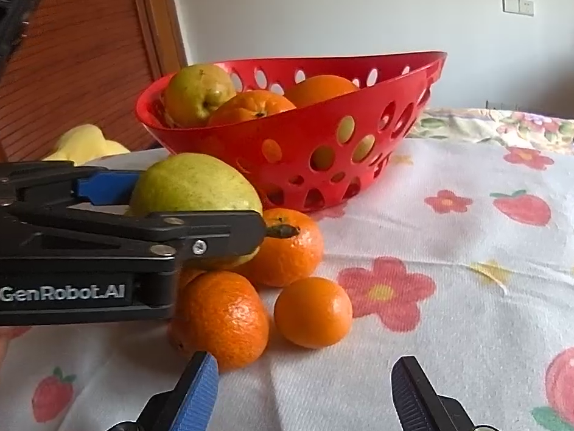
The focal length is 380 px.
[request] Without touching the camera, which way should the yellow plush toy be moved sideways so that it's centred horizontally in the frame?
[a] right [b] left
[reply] a
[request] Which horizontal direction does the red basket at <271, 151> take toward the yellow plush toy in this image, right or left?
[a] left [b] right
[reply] a
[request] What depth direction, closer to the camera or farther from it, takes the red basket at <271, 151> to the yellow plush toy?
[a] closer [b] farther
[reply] b
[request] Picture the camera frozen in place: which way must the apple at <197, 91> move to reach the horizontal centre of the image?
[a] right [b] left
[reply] a
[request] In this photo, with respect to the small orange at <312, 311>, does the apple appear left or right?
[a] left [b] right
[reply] a
